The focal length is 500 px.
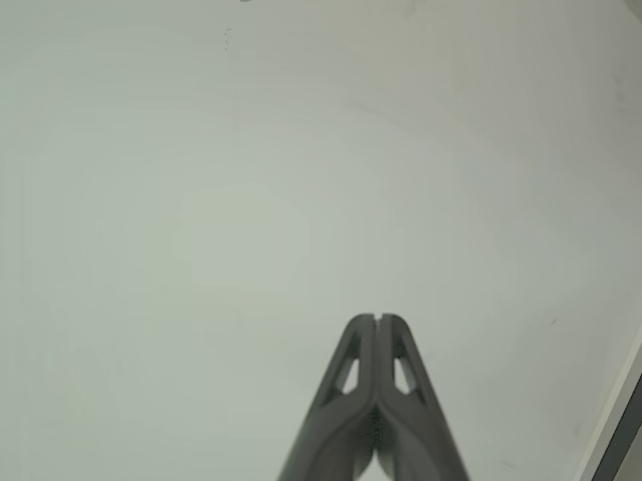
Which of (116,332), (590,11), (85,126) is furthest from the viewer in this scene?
(116,332)

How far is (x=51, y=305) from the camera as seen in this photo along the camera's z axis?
2.106ft

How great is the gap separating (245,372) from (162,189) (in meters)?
0.26

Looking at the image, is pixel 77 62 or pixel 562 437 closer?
pixel 77 62

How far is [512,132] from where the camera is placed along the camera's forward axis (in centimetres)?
52.4

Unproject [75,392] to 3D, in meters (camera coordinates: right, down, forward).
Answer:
(-0.339, 0.211, 0.695)

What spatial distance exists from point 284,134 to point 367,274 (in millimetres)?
188

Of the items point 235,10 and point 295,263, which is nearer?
point 235,10

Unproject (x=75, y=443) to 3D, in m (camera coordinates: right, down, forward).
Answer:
(-0.363, 0.301, 0.732)

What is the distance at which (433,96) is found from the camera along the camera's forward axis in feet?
1.70

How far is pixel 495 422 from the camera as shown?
2.213 ft

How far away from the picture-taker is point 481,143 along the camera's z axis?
0.53 metres

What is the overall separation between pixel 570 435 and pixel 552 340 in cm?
18.5

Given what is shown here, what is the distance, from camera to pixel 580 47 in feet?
1.60

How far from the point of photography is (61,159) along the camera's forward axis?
0.57m

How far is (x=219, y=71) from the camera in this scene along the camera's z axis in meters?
0.53

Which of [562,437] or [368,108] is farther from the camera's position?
[562,437]

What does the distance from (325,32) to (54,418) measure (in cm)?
63.1

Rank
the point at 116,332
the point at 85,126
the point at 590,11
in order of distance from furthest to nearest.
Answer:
1. the point at 116,332
2. the point at 85,126
3. the point at 590,11

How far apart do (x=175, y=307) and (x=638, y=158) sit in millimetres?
582

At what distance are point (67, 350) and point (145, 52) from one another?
394mm

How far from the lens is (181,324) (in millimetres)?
644

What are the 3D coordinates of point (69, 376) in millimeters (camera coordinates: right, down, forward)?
(-339, 185, 684)
